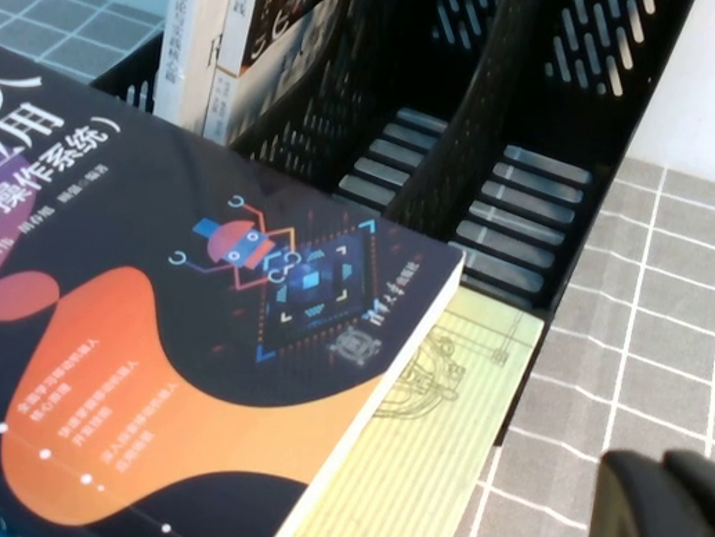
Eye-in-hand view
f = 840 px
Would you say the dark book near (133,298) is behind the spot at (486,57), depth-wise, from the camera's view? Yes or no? no
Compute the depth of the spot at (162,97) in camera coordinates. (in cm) 41.2 centimetres
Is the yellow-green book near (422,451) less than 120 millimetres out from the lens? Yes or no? no
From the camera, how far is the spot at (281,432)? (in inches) 10.5 inches
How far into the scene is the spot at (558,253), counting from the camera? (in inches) 21.2 inches
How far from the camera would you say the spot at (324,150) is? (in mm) 519 millimetres
